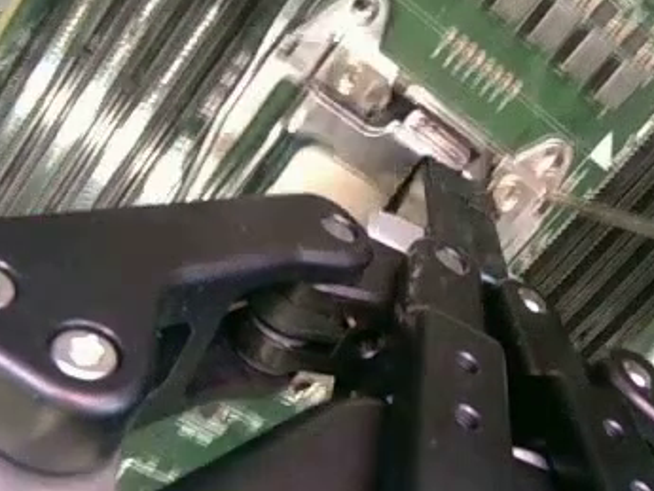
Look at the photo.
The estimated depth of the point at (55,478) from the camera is 7 centimetres.
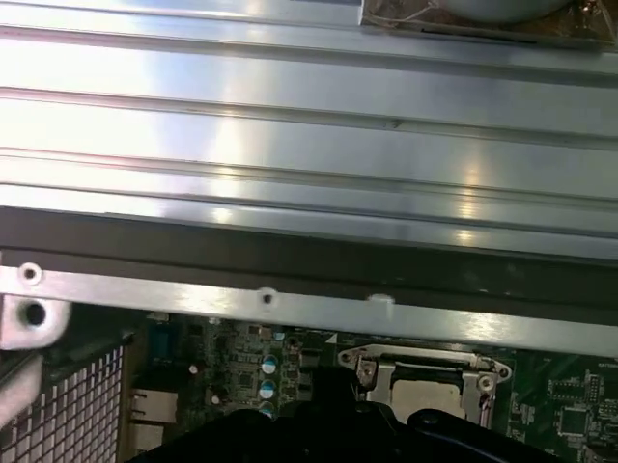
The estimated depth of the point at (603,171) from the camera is 24 centimetres.
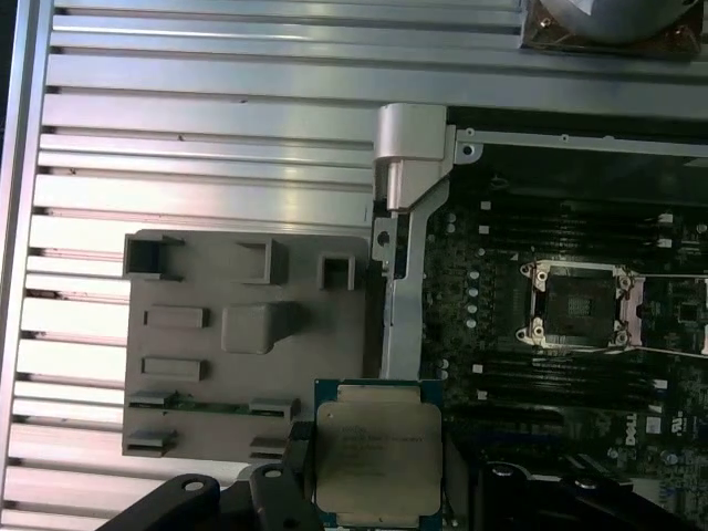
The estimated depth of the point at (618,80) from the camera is 40 centimetres.
